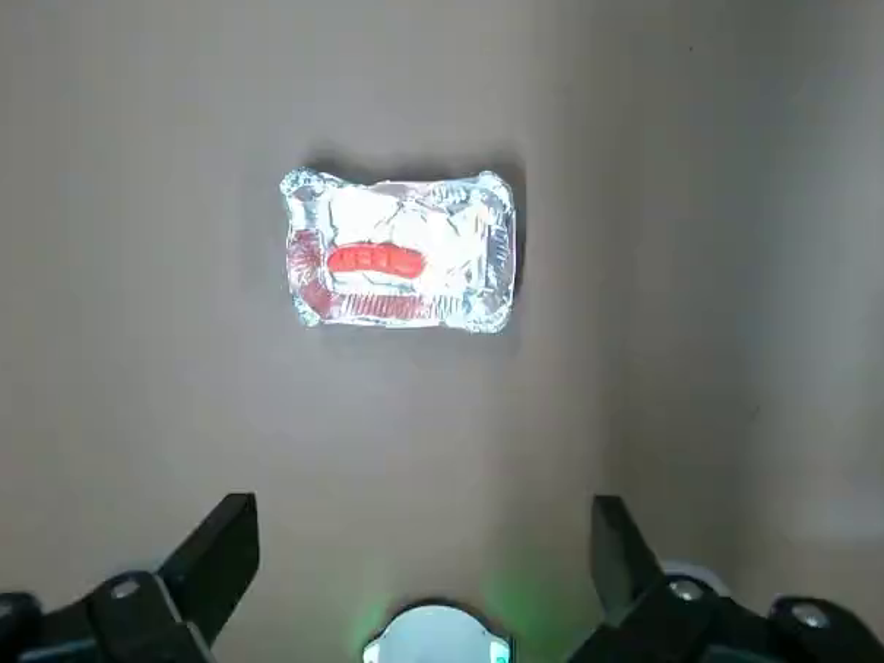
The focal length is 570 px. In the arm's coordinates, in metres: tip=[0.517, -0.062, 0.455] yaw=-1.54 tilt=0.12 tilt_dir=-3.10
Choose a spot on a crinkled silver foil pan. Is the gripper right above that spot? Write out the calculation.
Crinkled silver foil pan: pixel (479, 246)
Going straight down, the gripper lands at: (457, 263)
Error right in the image: about 0.024 m
Error up in the image: about 0.018 m
Image right, in the arm's axes = (cos(yaw), sin(yaw)) = (cos(-1.54), sin(-1.54)) = (0.031, -1.000)
Image up, in the arm's axes = (-sin(yaw), cos(yaw)) = (1.000, 0.031)
Move = error right * image right + error up * image up = 0.024 * (0.031, -1.000) + 0.018 * (1.000, 0.031) = (0.019, -0.023) m
New position = tip + move = (0.517, -0.062) + (0.019, -0.023) = (0.536, -0.085) m
Length of the move = sqrt(0.019^2 + (-0.023)^2) = 0.030 m
Lined up (within 0.02 m)? 0.030 >= 0.02, so no
